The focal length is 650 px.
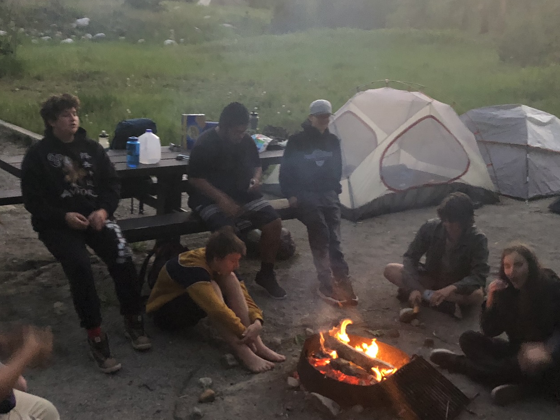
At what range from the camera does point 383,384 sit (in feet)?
11.6

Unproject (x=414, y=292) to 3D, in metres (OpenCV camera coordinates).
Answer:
(1.05, 0.64, 5.12)

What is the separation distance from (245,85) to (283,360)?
12.6m

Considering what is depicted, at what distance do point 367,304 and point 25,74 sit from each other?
11850 millimetres

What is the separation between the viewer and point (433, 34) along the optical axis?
30541 millimetres

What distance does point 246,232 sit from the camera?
615 cm

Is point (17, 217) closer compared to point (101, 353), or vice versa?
point (101, 353)

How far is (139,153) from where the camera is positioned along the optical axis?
5416mm

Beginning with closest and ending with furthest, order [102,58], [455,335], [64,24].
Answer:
[455,335]
[102,58]
[64,24]

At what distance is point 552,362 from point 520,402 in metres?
1.16

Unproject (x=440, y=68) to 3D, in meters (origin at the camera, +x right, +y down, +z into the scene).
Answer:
(5.33, -4.71, 21.49)

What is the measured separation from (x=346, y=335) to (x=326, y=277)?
125cm

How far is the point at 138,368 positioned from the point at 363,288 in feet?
7.50

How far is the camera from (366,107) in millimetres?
8286

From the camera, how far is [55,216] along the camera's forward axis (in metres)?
4.30

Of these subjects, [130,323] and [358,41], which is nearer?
[130,323]

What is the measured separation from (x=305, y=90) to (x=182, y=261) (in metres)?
12.1

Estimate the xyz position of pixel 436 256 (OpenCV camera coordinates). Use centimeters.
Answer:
(123, 37, 515)

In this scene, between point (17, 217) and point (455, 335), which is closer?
point (455, 335)

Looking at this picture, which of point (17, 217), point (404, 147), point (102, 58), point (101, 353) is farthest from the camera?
point (102, 58)

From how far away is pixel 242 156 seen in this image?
5.31m

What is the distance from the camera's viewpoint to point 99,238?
4446 mm

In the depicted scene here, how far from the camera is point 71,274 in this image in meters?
4.11
